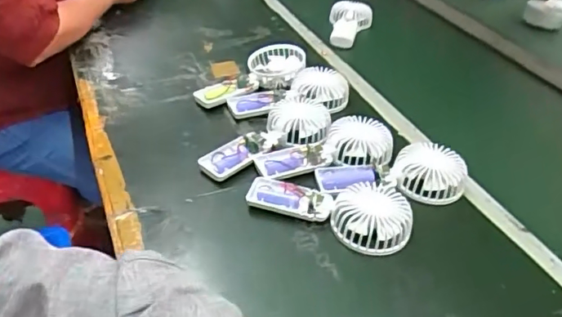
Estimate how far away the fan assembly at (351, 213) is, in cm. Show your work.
Edge pixels: (246, 194), (412, 228)
True span ≈ 19.2 cm
Span in the image = sqrt((412 - 246)^2 + (228 - 194)^2) = 169 px
Focal length ≈ 510 px
Distance from the camera = focal length * true span / span in the image = 510 * 19.2 / 169 = 57.9 cm
